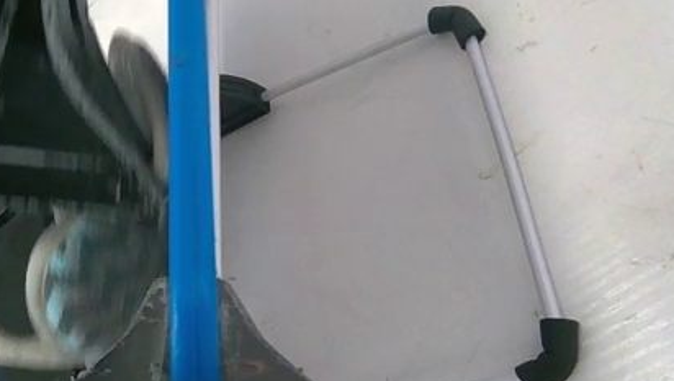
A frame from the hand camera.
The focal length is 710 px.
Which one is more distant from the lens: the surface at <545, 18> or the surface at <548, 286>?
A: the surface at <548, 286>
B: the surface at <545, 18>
B
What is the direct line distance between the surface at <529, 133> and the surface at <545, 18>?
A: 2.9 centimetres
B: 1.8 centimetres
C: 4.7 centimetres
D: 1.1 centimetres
C
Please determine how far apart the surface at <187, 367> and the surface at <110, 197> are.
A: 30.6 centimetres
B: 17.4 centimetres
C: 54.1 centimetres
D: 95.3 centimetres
B
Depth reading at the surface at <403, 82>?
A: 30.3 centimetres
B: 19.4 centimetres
A
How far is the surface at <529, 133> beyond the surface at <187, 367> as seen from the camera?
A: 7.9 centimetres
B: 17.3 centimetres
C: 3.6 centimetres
B
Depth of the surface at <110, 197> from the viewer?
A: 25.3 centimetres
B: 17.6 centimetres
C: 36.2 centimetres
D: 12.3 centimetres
A
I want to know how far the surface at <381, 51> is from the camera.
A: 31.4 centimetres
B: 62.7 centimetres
A
